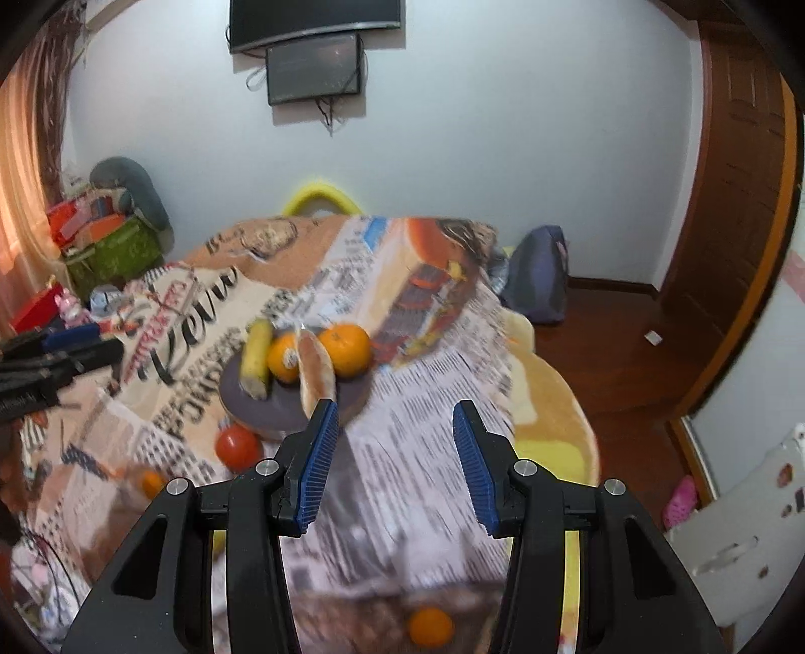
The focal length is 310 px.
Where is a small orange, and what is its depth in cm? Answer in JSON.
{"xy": [347, 346], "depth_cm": 35.7}
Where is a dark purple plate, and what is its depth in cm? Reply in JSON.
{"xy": [277, 416], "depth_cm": 32.6}
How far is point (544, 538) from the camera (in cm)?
5.0
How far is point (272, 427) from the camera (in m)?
0.30
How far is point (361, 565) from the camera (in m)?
0.21
